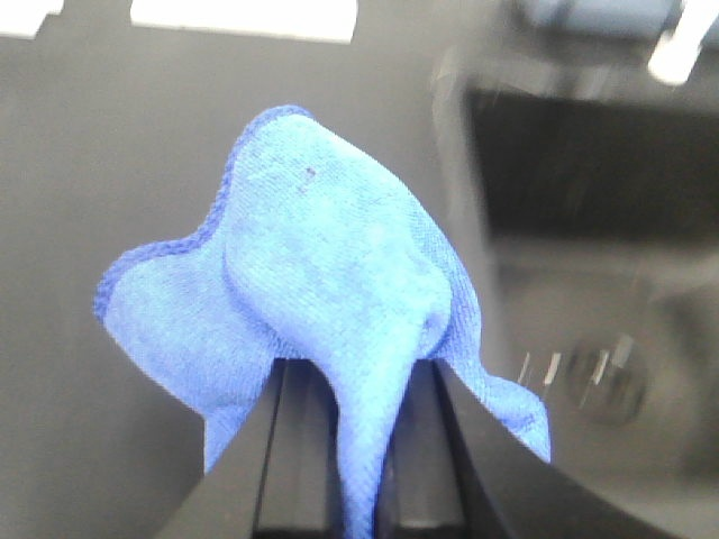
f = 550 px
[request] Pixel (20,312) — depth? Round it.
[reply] 14in
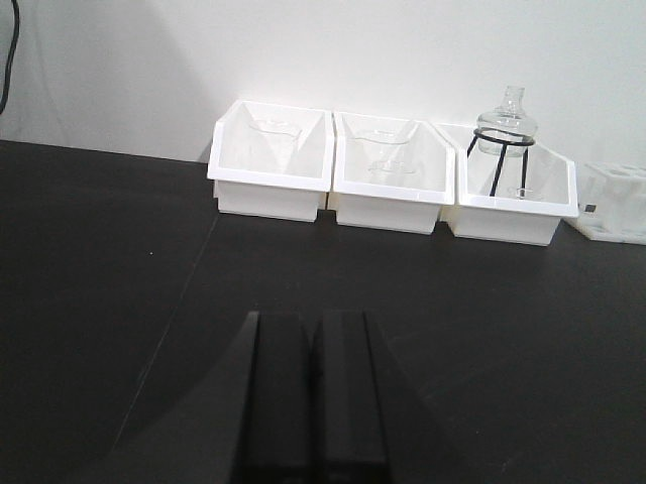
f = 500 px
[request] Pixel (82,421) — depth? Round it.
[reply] 13in
